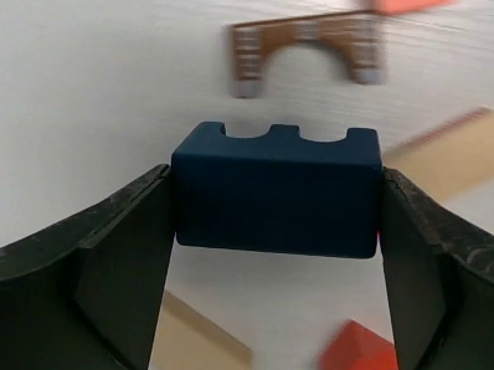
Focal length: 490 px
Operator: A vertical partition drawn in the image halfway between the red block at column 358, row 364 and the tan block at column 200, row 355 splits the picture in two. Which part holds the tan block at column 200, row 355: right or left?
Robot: left
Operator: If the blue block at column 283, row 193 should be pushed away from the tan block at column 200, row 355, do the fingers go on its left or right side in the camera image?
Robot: left
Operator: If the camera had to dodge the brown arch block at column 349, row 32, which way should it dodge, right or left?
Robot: left
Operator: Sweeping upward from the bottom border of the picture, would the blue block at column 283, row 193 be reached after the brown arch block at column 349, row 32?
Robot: no
